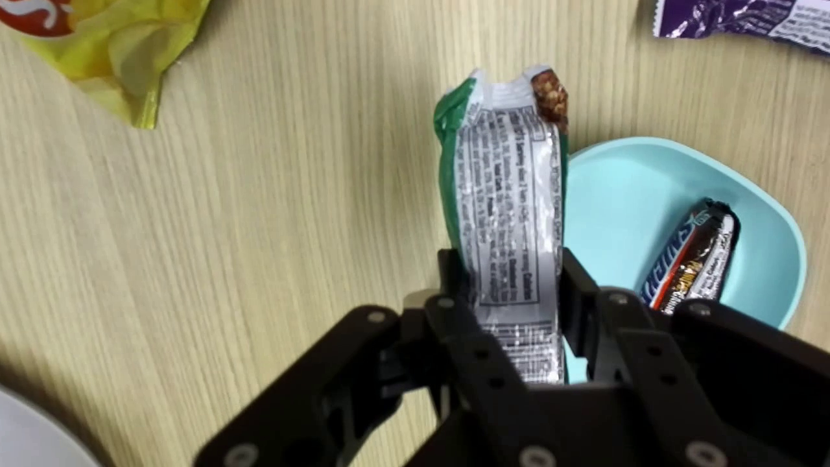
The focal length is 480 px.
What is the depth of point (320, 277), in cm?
26.0
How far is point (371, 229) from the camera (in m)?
0.255
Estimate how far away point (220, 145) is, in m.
0.231
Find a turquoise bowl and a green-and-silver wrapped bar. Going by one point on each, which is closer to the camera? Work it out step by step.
Turquoise bowl: pixel (622, 195), depth ~ 26.6 cm
Green-and-silver wrapped bar: pixel (509, 175), depth ~ 14.0 cm
Depths: 14.0 < 26.6
Answer: green-and-silver wrapped bar
